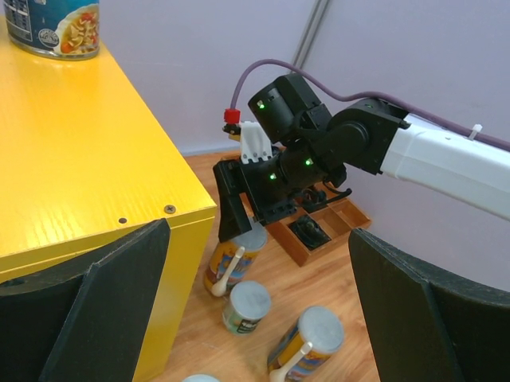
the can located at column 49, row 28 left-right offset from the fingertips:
21.0 cm to the left
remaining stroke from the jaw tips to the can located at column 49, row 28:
22.9 cm
